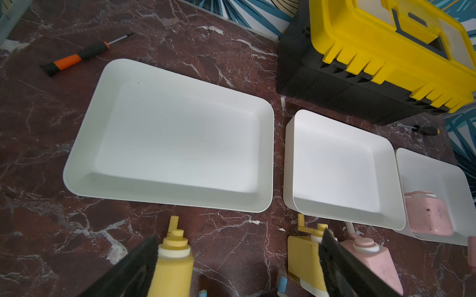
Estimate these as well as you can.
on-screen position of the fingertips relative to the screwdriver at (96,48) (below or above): Below.
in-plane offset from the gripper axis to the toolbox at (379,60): Right: 21.6 centimetres, up: 8.6 centimetres.
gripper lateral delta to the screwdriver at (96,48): Left: 22.7 centimetres.
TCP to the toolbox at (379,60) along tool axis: 22.0 centimetres.
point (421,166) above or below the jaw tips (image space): Above.
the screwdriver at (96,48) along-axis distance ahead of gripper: 24.5 centimetres.
